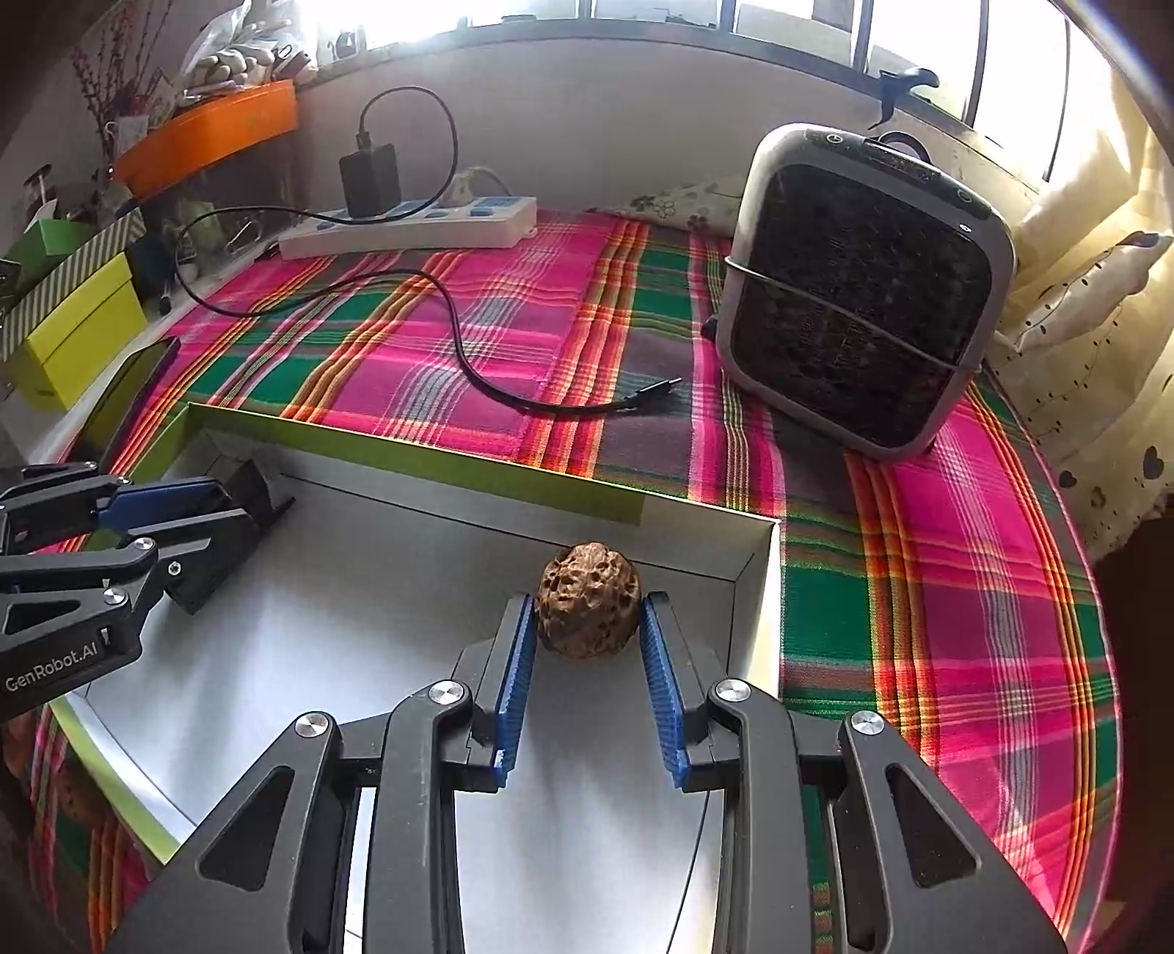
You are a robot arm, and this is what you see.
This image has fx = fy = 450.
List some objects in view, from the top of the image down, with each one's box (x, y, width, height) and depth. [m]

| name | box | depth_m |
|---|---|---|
| gray portable heater | [715, 125, 300, 334] | 0.132 |
| black power adapter | [339, 133, 62, 85] | 0.296 |
| white power strip | [279, 197, 258, 62] | 0.296 |
| white green cardboard box | [52, 405, 728, 549] | 0.142 |

